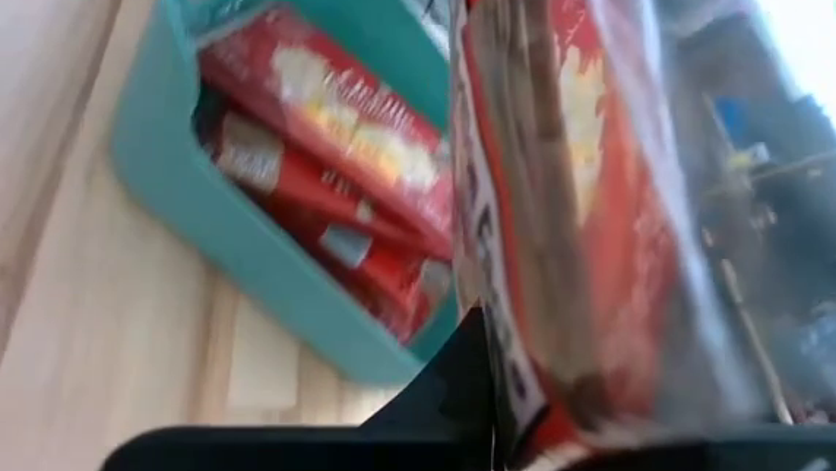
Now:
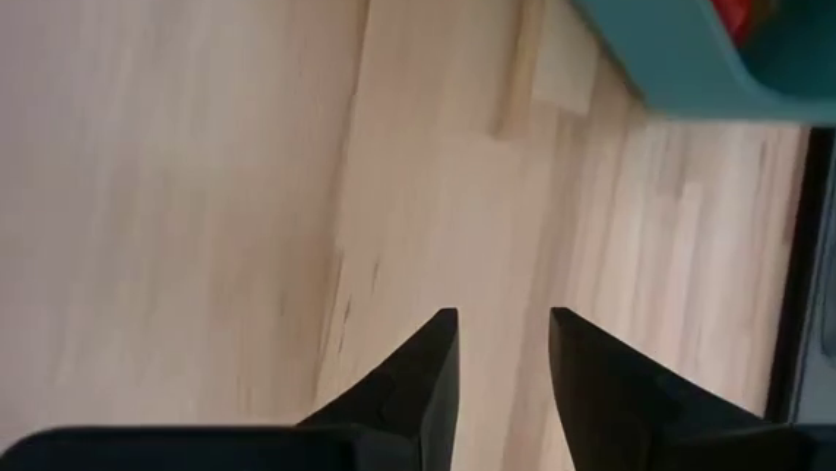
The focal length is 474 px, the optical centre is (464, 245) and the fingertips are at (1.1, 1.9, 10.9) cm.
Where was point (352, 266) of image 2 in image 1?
out of view
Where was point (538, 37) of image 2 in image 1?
[231, 343]
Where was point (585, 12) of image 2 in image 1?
[277, 317]
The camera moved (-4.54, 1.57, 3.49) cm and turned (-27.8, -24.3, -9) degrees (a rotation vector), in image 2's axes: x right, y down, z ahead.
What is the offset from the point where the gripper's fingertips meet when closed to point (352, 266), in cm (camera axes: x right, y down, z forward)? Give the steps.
Same point in image 1: out of view, so can't triangulate
Estimated depth: about 21.0 cm
Right of the camera = (x - centre x) * depth / focal length = (352 - 464) * 21.0 / 474 = -5.0 cm
Down from the camera = (y - centre y) * depth / focal length = (266 - 245) * 21.0 / 474 = 0.9 cm
From the fingertips = (right, down, depth) - fingertips = (-5.0, 0.9, 21.0) - (1.1, 1.9, 10.9) = (-6.1, -1.0, 10.1) cm
Between the fingers? no
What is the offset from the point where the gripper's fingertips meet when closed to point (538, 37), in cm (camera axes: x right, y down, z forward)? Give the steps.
Same point in image 1: (231, 343)
Lens distortion: small
Without the rotation = (231, 343) rotated by (27.8, 24.3, 9) degrees = (454, 87)
Shift in x = 454 - 538 = -84 px
Pixels from centre = 454 - 464 = -10 px
Depth = (focal length * move right - pixels from centre * move ahead) / shift = (474 * (-4.54) - (-10) * 3.49) / (-84) = (-2151.96 - (-34.9)) / (-84) = -2117.06 / (-84) = 25.2 cm
Right of the camera = (x - centre x) * depth / focal length = (538 - 464) * 25.2 / 474 = 3.9 cm
Down from the camera = (y - centre y) * depth / focal length = (37 - 245) * 25.2 / 474 = -11.1 cm
From the fingertips = (right, down, depth) - fingertips = (3.9, -11.1, 25.2) - (1.1, 1.9, 10.9) = (2.8, -13.0, 14.3) cm
Between the fingers? no
